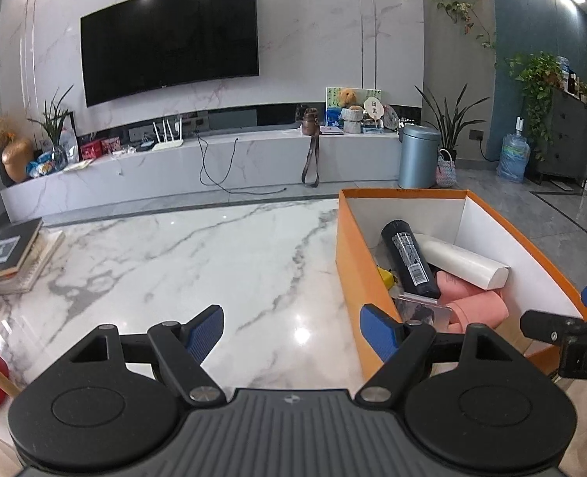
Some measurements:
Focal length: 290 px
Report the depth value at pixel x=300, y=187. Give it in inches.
68.4
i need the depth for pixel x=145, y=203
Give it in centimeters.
163.8
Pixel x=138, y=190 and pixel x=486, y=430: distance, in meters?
1.945
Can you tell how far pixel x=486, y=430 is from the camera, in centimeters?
3.9
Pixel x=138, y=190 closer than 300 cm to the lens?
yep
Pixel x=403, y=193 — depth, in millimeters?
383
